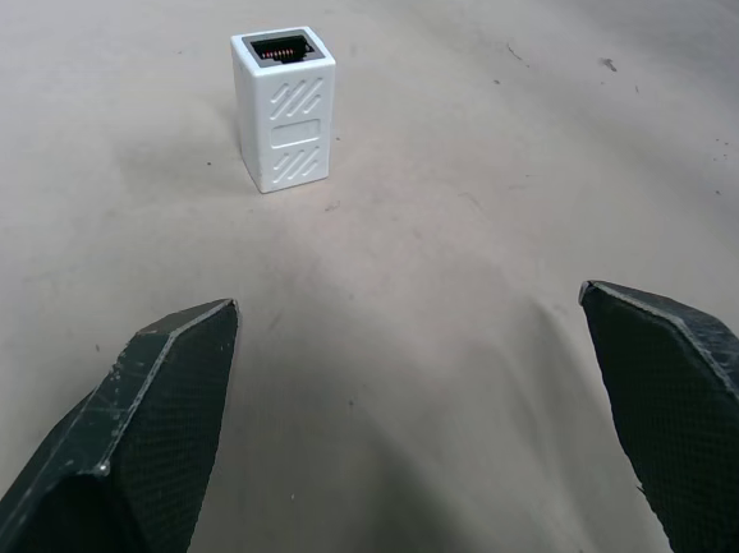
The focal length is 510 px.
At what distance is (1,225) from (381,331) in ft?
0.310

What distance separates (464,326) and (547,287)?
0.025m

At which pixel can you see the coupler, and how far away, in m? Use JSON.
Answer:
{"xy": [284, 107], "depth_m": 0.121}

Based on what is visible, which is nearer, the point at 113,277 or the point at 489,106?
the point at 113,277

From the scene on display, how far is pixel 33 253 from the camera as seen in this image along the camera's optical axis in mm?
115

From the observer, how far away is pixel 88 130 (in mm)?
144

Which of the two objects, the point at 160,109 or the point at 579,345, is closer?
the point at 579,345

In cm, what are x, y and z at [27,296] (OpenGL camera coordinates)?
(-7.5, -0.4, -10.8)

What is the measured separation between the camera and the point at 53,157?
0.136 m

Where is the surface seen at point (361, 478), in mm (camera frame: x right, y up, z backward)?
(-2, -37, -92)

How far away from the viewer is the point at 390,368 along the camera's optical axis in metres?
0.106

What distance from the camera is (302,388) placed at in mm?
102

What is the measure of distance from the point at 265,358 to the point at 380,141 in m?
0.080

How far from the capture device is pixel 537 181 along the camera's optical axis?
0.150m

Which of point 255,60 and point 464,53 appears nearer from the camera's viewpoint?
point 255,60

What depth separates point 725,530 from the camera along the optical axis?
60 mm

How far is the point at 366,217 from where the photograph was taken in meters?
0.134

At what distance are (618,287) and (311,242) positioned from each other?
0.070 m
